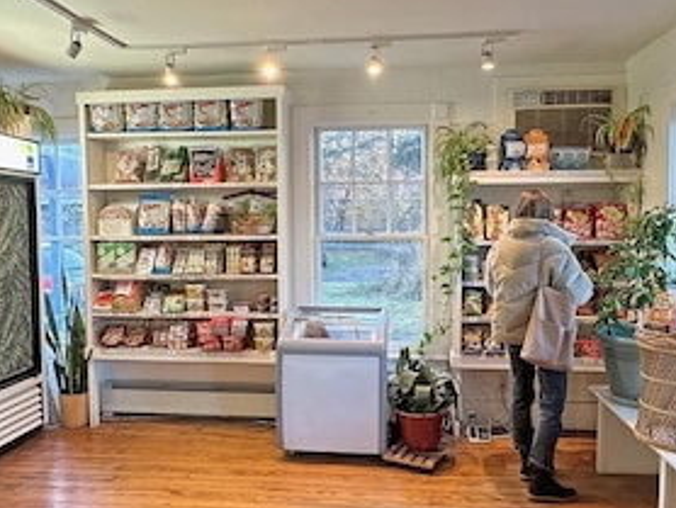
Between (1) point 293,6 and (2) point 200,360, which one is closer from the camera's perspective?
(1) point 293,6

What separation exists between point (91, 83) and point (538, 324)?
11.6ft

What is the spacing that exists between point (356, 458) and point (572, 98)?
2.68 m

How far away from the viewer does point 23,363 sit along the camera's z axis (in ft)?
14.4

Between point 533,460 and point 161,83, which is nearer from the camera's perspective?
point 533,460

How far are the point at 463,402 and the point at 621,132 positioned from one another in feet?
6.44

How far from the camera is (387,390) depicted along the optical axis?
13.5 ft

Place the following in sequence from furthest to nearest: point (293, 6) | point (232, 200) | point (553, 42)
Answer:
point (232, 200) → point (553, 42) → point (293, 6)

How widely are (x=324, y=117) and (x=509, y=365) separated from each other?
2.05 m

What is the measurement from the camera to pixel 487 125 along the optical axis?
184 inches

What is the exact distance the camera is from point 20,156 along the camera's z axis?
429cm

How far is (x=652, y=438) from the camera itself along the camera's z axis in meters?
2.77

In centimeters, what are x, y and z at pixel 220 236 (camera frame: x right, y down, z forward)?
(-79, -11, 459)

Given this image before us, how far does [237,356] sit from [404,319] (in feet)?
3.91

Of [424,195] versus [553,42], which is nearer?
[553,42]

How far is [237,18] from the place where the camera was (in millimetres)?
3521

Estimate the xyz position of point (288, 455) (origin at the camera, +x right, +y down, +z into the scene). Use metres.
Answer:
(-0.30, 1.21, 4.13)

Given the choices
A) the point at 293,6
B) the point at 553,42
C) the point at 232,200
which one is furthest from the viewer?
the point at 232,200

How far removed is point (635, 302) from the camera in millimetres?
3555

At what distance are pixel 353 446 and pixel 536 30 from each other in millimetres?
2517

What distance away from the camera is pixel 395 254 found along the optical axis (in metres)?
4.85

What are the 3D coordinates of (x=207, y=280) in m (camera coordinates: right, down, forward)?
(-0.91, 0.19, 4.84)

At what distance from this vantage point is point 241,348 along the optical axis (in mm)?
4625
